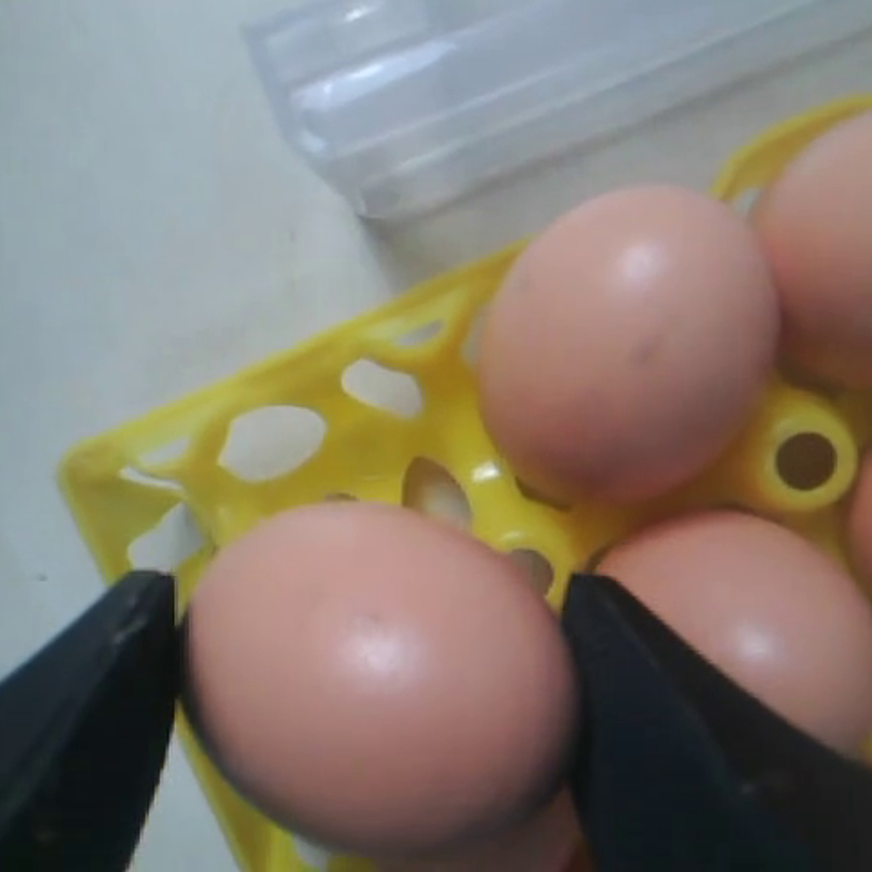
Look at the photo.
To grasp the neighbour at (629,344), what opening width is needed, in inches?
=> 1.6in.
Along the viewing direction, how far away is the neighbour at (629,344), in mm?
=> 121mm.
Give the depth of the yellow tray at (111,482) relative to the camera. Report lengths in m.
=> 0.177m.
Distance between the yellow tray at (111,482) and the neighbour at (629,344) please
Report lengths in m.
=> 0.106m.
